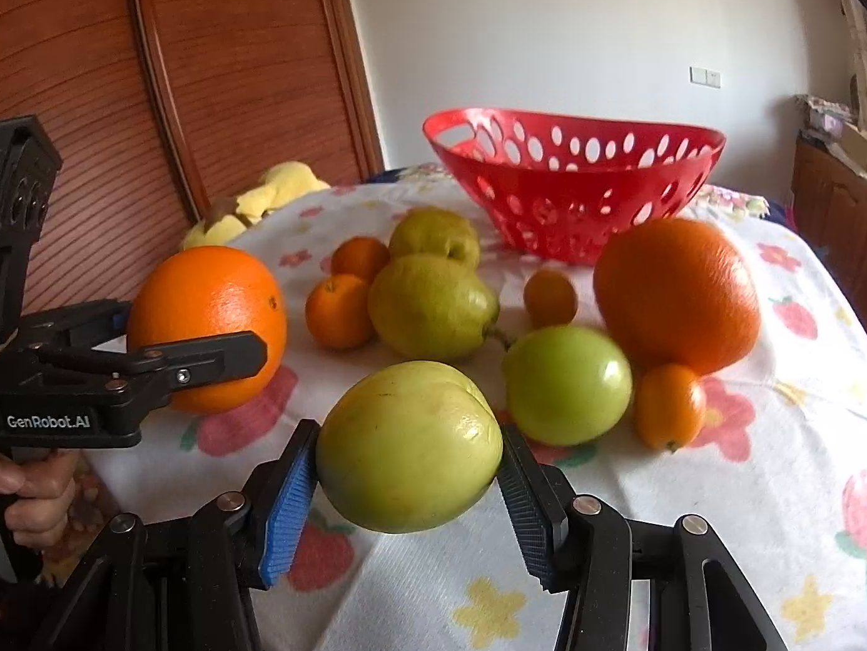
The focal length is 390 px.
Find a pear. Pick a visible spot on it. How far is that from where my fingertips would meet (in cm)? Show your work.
Where the fingertips would meet: pixel (411, 433), depth ~ 12.9 cm
Pear: pixel (429, 307), depth ~ 18.1 cm
Forward = object depth - fingertip depth = 18.1 - 12.9 = 5.2 cm
Right of the fingertips ~ 0.9 cm
Down from the fingertips ~ -4.6 cm
Distance = sqrt(forward**2 + right**2 + down**2) = sqrt(5.2**2 + 0.9**2 + (-4.6)**2) = 7.0 cm
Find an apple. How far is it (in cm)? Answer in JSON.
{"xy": [408, 448], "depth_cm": 8.6}
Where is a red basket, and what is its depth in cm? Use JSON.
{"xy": [558, 183], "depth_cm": 18.9}
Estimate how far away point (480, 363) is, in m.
0.204
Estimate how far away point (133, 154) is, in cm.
64.8
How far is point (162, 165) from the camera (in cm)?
72.5
